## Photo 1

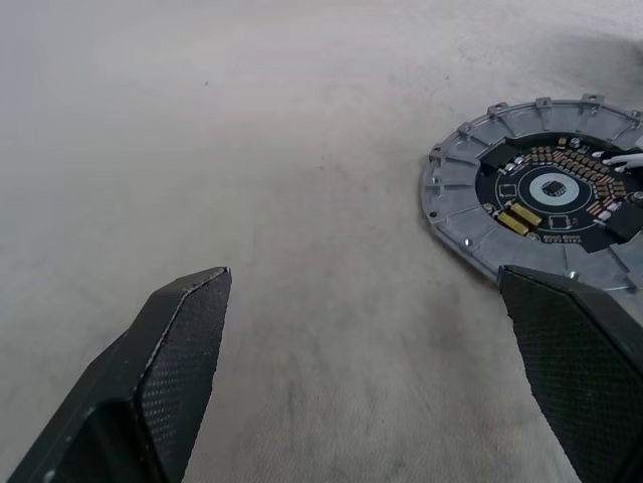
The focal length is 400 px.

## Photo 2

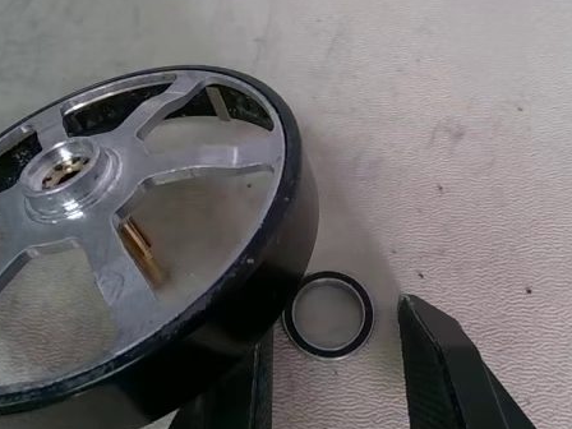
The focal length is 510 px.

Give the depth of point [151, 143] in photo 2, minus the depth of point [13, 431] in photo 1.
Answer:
4.5 centimetres
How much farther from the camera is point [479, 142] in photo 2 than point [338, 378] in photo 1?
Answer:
3.6 centimetres
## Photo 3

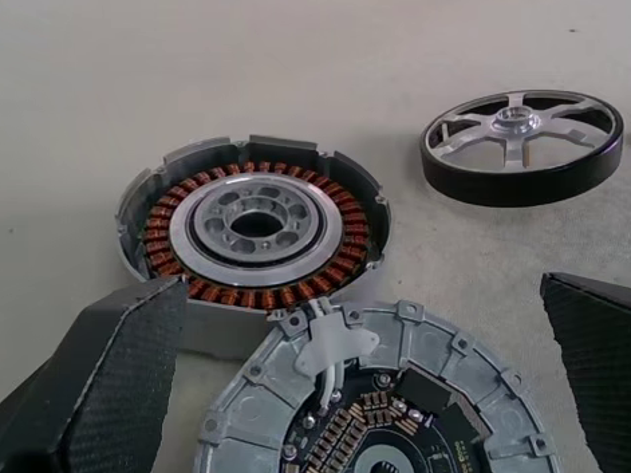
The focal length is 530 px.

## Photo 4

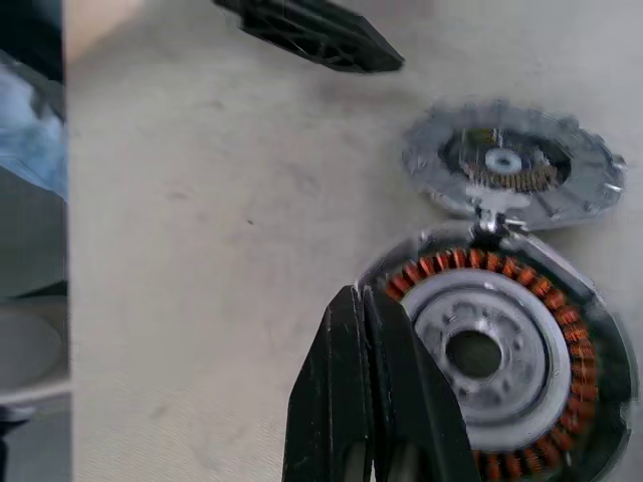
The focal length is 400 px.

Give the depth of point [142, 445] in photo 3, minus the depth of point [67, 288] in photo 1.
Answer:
-4.1 centimetres
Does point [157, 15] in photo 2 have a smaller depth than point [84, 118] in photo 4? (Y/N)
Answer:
Y
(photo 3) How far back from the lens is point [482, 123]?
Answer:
around 23.2 centimetres
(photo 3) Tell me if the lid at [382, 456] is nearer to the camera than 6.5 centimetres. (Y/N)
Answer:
N
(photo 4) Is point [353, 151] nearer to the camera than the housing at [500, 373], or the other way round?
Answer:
the housing at [500, 373]
